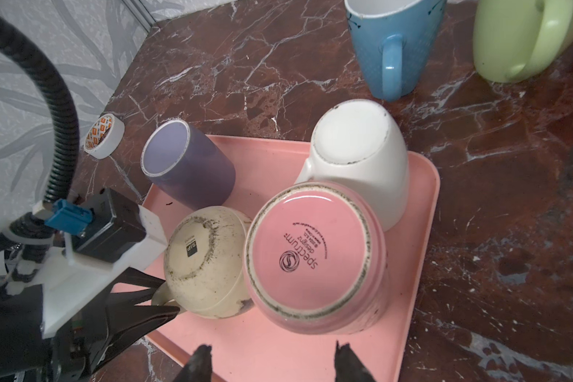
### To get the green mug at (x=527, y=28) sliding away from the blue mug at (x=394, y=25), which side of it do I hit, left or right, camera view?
left

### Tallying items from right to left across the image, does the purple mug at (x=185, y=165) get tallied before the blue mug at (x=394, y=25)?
no

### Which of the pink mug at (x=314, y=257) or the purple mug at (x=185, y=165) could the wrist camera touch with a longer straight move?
the purple mug

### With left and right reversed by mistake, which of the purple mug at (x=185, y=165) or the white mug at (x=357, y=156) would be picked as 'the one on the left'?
the white mug

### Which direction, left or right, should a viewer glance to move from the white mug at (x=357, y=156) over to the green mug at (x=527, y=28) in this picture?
right

